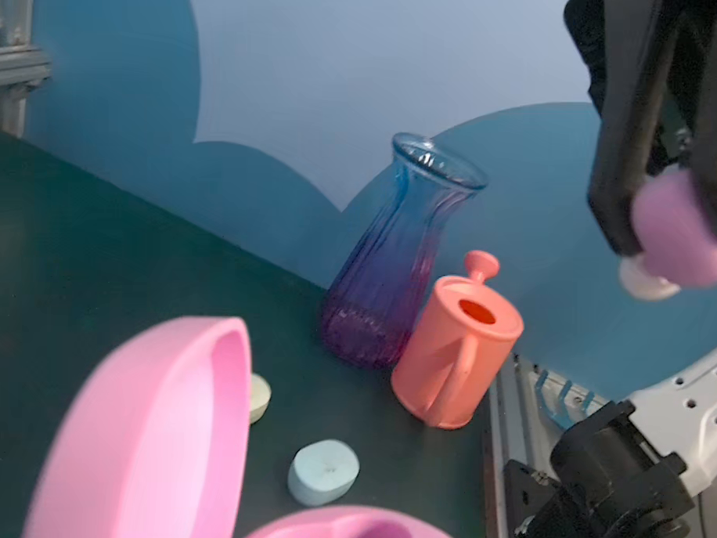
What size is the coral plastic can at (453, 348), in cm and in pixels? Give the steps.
True size: about 14.5 cm
Edges: (414, 415), (490, 288)
Size in pixels = sqrt((490 - 414)^2 + (415 - 288)^2) = 148 px
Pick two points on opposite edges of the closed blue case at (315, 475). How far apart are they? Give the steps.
True size: about 6.2 cm
Edges: (288, 489), (356, 455)
Size in pixels = sqrt((356 - 288)^2 + (489 - 455)^2) = 76 px
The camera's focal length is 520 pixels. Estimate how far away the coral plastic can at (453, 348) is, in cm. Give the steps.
Depth = focal length * true size / size in pixels = 520 * 14.5 / 148 = 50.9 cm
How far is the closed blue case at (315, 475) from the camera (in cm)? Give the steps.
Depth = focal length * true size / size in pixels = 520 * 6.2 / 76 = 42.4 cm
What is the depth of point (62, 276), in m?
0.510
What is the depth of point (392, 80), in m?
0.606
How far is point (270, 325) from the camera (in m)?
0.575
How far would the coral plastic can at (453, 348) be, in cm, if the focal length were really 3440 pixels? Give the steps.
Depth = focal length * true size / size in pixels = 3440 * 14.5 / 148 = 337.0 cm
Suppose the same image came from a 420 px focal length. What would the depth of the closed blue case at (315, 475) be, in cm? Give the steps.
Depth = focal length * true size / size in pixels = 420 * 6.2 / 76 = 34.3 cm
